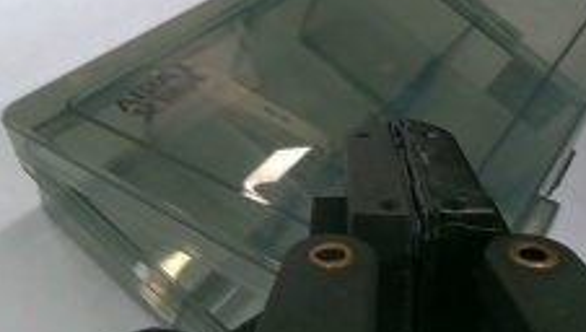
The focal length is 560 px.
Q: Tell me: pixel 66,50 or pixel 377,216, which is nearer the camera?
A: Pixel 377,216
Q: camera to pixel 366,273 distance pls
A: Roughly 7.0cm
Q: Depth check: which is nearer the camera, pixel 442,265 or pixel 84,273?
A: Pixel 442,265
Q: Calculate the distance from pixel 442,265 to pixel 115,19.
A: Roughly 21.4cm
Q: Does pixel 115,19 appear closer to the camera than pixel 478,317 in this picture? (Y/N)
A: N
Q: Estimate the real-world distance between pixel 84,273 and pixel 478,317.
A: Roughly 14.7cm
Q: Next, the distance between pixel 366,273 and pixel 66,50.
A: Roughly 20.3cm
